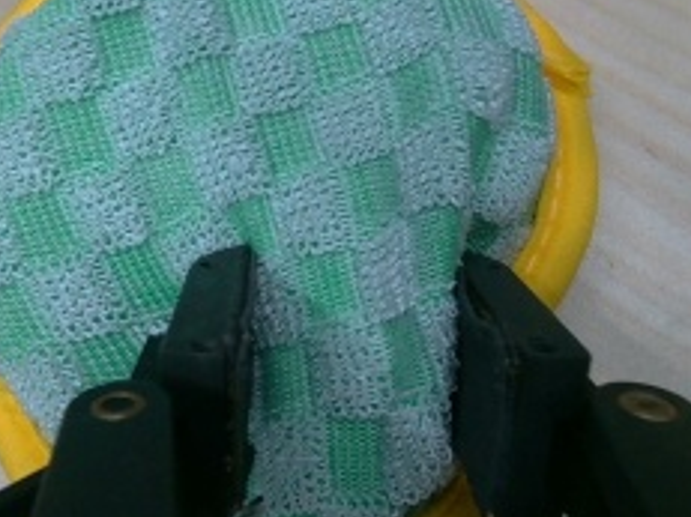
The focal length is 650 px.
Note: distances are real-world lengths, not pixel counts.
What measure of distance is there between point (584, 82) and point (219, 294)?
0.087 metres

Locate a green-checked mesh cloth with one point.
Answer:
[252,129]

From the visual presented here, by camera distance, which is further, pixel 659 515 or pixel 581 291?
pixel 581 291

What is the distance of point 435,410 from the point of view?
3.31 inches

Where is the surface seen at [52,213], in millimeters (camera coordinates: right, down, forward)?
(-41, -6, 87)

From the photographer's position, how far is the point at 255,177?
0.281 feet

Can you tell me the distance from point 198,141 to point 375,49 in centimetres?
2.7

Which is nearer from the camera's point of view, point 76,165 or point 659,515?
point 659,515

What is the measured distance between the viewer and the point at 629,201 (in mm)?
126

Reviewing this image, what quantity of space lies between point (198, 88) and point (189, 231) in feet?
0.067

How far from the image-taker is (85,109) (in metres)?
0.088

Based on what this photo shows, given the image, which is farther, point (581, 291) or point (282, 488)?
point (581, 291)

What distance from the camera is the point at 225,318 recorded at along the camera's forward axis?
7.2cm

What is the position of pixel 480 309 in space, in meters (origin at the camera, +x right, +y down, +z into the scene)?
(0.017, 0.006, 0.083)

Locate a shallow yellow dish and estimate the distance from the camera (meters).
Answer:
[566,204], 0.105 meters

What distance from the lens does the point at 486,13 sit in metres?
0.095

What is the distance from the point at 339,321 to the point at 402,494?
24 mm

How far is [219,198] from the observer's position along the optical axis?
0.281 feet

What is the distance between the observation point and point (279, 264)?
0.084 m
